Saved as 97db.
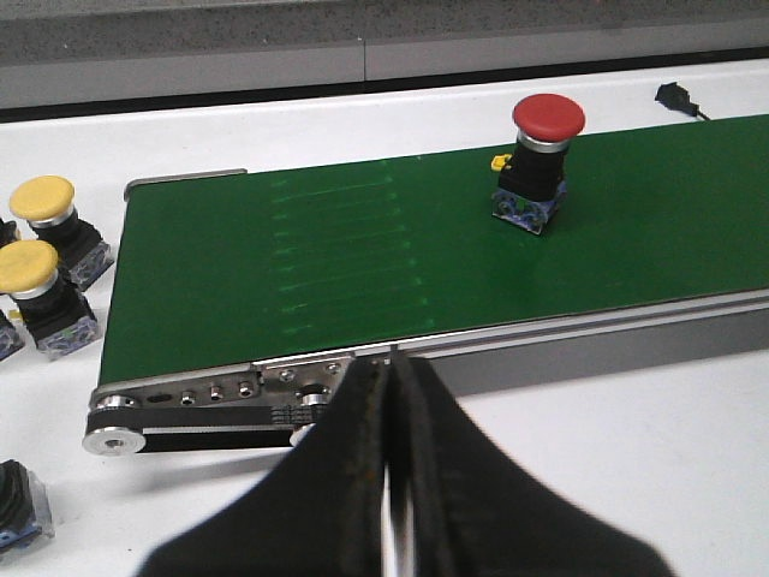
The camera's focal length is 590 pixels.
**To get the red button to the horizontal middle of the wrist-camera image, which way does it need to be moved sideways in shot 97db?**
left

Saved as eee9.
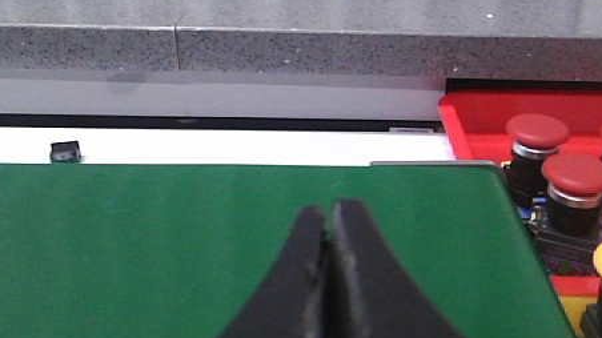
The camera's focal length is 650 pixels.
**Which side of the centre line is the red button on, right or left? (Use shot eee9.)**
right

